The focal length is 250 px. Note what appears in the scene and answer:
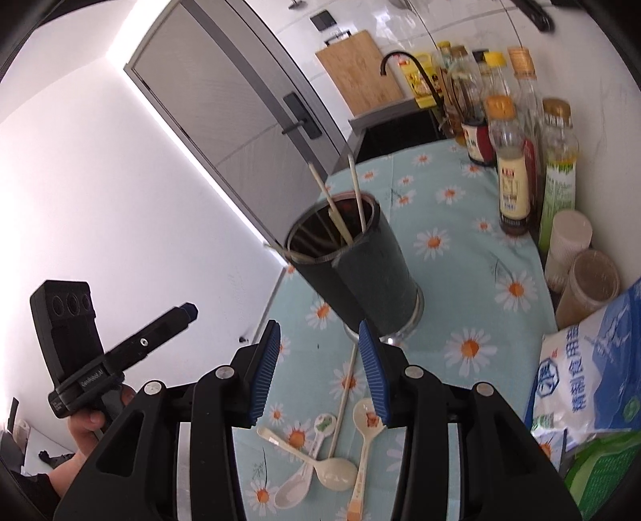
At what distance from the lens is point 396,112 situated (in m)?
0.891

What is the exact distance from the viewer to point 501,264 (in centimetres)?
26.9

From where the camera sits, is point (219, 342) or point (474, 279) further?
point (219, 342)

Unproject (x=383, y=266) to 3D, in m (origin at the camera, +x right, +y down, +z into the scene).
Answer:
(0.062, 0.001, 0.231)

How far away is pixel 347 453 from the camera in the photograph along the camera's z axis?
8.73 inches

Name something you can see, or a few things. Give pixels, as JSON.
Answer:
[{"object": "blue-white bag", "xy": [592, 384]}]

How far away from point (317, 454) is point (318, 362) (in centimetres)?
13.5

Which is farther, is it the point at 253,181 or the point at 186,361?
the point at 253,181

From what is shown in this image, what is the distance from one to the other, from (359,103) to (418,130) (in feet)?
0.954

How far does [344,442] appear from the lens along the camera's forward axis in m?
0.234

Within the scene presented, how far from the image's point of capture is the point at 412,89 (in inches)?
30.77

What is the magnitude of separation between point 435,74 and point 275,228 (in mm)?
1454

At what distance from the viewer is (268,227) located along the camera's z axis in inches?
70.71

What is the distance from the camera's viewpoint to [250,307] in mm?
1763

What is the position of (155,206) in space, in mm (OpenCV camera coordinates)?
(-982, -354, 1220)

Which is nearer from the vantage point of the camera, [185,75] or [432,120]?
[432,120]

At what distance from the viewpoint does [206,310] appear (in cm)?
145.6

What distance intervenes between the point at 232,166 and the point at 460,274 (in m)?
1.510
